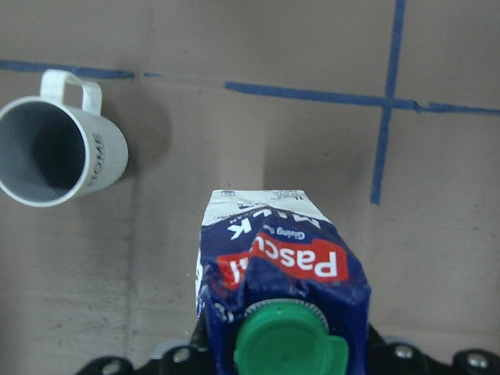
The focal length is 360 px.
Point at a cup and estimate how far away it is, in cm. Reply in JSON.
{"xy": [63, 152], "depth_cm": 36.2}
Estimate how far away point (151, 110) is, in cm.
36.7
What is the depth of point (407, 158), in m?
0.372
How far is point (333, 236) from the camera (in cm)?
16.1
